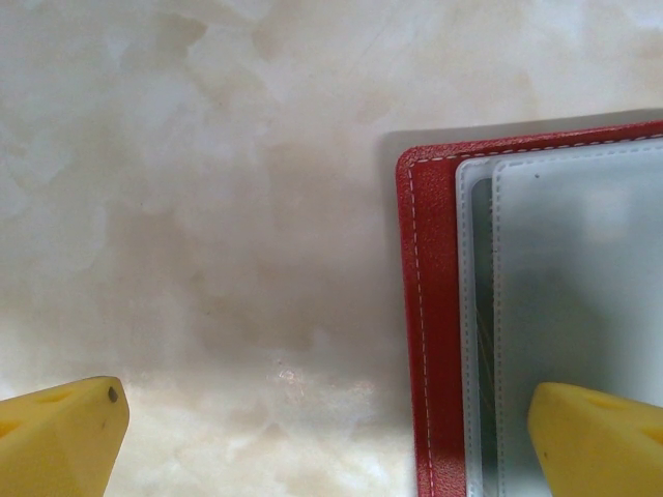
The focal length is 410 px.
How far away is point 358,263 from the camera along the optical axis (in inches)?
4.05

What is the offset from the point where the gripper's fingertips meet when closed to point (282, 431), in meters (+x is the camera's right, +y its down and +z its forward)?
(-0.013, 0.016, 0.020)

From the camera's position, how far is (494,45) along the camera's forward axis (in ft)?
0.29

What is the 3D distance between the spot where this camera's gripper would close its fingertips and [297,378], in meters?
0.02

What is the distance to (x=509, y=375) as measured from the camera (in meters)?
0.10

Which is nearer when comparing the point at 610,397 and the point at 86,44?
the point at 610,397

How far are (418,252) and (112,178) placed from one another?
0.08 m

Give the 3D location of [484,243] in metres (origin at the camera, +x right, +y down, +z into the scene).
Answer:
(0.036, -0.002, 0.091)

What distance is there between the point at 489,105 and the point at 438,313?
0.164 feet

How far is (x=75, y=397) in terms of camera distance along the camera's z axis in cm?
7.9

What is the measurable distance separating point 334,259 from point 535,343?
51 millimetres

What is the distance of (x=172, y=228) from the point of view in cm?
10.9

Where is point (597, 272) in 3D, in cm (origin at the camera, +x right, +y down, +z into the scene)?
(6.0, 0.5, 8.8)

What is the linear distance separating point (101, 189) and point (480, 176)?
97 millimetres

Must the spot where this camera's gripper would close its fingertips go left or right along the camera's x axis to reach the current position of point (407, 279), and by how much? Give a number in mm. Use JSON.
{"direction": "right", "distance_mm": 20}

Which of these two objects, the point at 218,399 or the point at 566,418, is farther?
the point at 218,399

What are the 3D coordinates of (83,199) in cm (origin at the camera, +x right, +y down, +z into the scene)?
(-6.6, -1.4, 11.1)

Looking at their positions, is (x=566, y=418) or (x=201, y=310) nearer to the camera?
(x=566, y=418)

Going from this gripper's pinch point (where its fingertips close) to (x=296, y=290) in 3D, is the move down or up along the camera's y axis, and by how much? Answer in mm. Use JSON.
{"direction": "up", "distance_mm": 24}

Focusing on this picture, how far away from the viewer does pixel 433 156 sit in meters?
0.09

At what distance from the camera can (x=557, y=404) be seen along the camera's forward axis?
3.30 inches

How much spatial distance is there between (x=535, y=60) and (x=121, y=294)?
12.0 cm

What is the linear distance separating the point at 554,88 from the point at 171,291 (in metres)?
0.11

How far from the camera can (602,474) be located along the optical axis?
0.07m

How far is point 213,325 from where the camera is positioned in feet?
0.37
